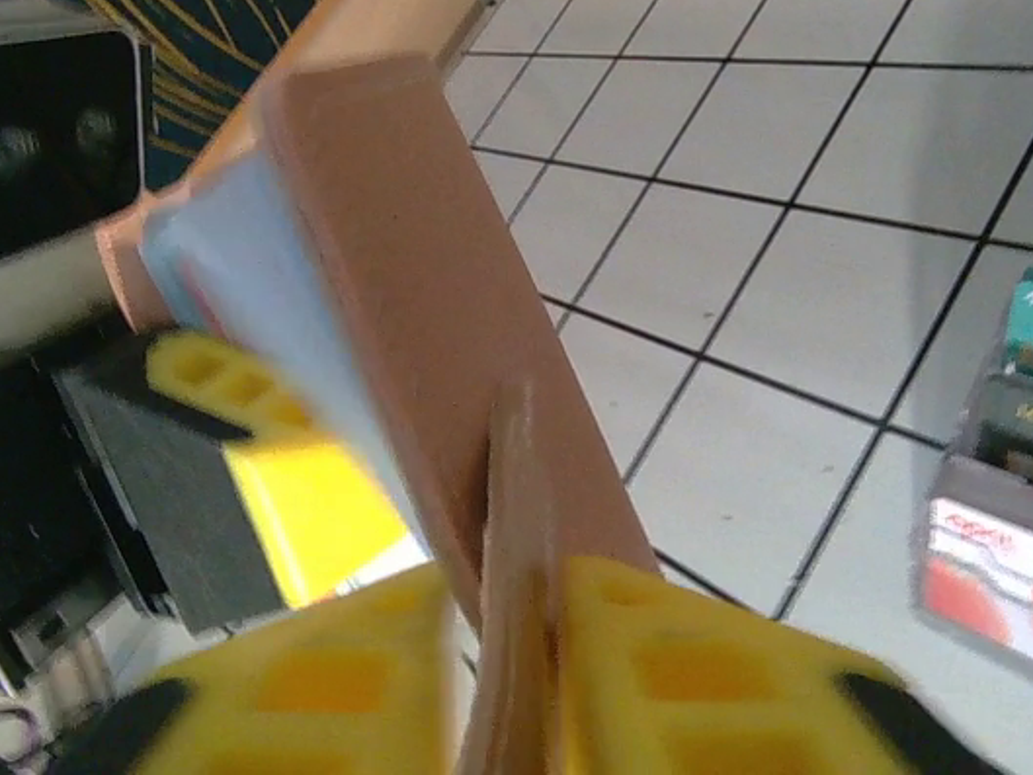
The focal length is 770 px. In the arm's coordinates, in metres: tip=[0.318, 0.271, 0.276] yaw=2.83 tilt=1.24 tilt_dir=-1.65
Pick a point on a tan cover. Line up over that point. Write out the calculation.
Tan cover: pixel (424, 258)
Where the gripper would land: (508, 599)
Gap right in the picture ≈ 0.007 m (measured in the arm's xy plane; from this camera angle, the point appears left of the landing spot)
Gap up in the picture ≈ 0.031 m
Picture right, in the arm's axes = (cos(yaw), sin(yaw)) = (cos(2.83), sin(2.83)) = (-0.952, 0.307)
Picture up, in the arm's axes = (-sin(yaw), cos(yaw)) = (-0.307, -0.952)
Move = gap right · picture right + gap up · picture up = 0.007 · (-0.952, 0.307) + 0.031 · (-0.307, -0.952) = (-0.016, -0.027) m
Target = tip + move = (0.318, 0.271) + (-0.016, -0.027) = (0.302, 0.244) m
Distance to move = √((-0.016)² + (-0.027)²) = 0.031 m
Lined up to begin with (within 0.02 m)? 0.031 ≥ 0.02, so no
